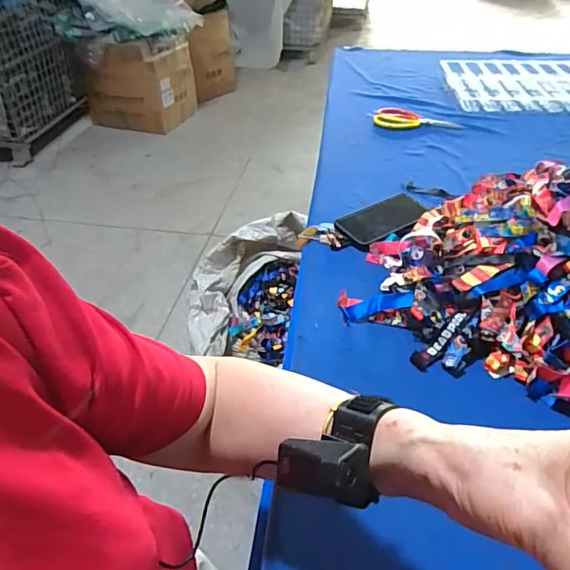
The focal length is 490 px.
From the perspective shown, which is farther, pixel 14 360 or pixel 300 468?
pixel 300 468

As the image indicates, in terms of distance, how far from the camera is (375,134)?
3.739 ft

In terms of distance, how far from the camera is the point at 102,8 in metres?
2.450

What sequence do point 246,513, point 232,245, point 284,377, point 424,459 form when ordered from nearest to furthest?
point 424,459
point 284,377
point 246,513
point 232,245

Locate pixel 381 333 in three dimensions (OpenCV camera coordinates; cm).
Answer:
(12.5, 6.3, 63.5)

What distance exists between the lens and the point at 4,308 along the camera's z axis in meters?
0.268

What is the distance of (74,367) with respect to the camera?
29.2cm

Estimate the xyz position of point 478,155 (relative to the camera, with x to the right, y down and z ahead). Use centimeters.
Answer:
(42.8, -28.8, 108.5)

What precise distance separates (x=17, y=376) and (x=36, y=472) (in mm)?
52

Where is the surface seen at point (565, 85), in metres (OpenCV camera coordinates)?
(0.769, -0.546, 1.340)

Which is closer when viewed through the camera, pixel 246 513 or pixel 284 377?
pixel 284 377

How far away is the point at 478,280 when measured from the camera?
635mm

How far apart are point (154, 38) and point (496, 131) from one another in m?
2.017

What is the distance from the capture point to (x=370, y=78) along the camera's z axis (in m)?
1.473

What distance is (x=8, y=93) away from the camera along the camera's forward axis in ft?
7.617

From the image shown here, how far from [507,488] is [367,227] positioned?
1.943ft

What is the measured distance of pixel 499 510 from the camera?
248 millimetres

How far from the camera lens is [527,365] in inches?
22.20

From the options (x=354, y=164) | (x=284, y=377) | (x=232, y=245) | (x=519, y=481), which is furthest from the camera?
(x=232, y=245)

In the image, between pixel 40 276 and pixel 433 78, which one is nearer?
pixel 40 276

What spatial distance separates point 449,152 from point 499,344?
62.7 cm

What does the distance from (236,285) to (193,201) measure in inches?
47.10

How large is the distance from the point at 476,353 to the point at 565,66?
1329 millimetres
